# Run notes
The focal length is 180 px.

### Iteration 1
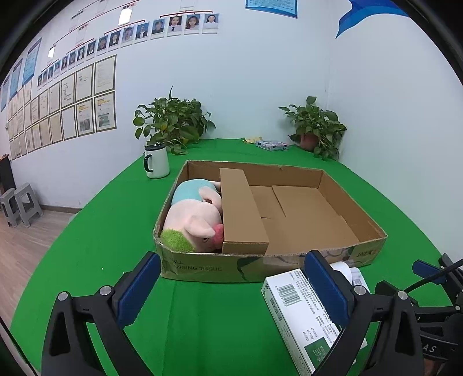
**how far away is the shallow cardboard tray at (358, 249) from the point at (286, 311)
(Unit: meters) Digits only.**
0.178

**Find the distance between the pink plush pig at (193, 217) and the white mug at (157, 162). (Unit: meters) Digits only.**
0.406


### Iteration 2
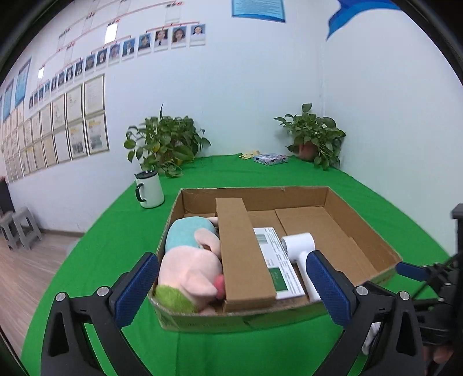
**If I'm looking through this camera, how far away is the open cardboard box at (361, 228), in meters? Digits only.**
0.340

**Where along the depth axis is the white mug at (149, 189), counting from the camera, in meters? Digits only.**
0.529

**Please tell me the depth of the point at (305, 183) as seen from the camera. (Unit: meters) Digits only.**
0.741

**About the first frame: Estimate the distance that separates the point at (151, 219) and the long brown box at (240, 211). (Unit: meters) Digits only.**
0.239

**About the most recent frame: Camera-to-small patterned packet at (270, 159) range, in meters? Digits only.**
0.993

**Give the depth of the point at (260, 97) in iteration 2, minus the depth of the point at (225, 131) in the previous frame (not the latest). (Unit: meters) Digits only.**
-0.166

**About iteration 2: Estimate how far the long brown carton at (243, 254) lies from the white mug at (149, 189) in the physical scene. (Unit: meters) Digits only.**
0.418

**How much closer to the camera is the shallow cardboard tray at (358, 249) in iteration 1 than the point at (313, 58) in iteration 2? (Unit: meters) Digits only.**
0.646

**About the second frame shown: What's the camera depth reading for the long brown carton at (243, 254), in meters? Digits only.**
0.244

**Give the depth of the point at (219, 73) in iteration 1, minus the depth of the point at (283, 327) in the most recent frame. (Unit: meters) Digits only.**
0.781

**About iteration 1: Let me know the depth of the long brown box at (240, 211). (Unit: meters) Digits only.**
0.288

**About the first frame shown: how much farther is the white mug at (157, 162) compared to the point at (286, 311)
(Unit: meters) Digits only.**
0.380

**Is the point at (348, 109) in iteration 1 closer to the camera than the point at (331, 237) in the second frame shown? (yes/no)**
No.

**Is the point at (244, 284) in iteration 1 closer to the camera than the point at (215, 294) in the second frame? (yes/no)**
No.

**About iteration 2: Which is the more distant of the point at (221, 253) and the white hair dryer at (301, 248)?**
white hair dryer at (301, 248)

